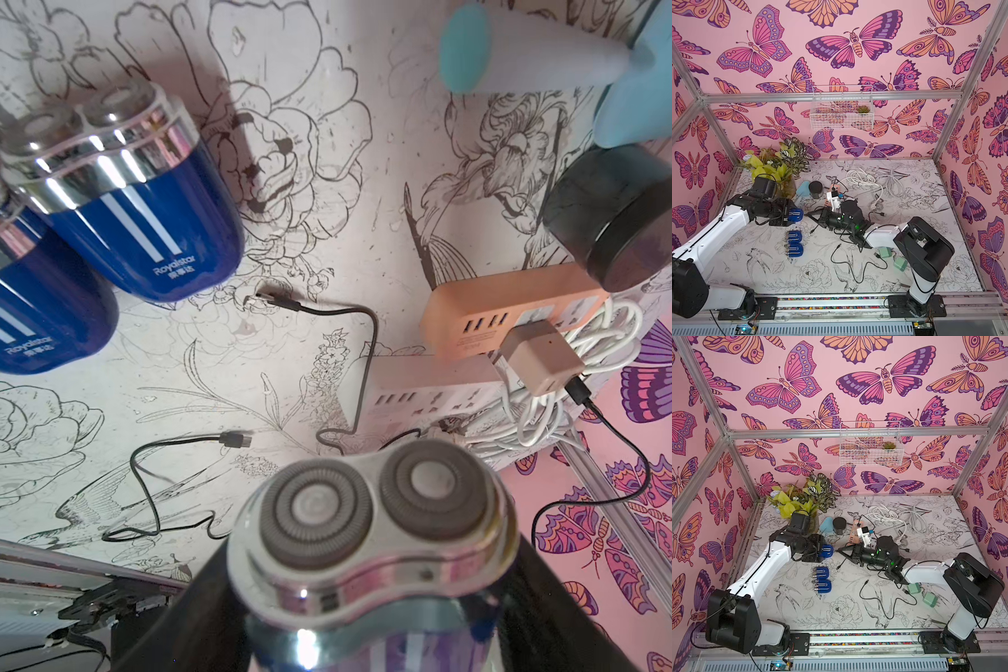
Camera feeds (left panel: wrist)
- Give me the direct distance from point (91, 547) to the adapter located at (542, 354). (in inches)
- about 16 inches
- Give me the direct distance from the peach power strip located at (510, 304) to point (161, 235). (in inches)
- about 9 inches
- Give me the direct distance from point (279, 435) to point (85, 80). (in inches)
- about 10 inches
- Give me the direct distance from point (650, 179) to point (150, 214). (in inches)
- about 9 inches
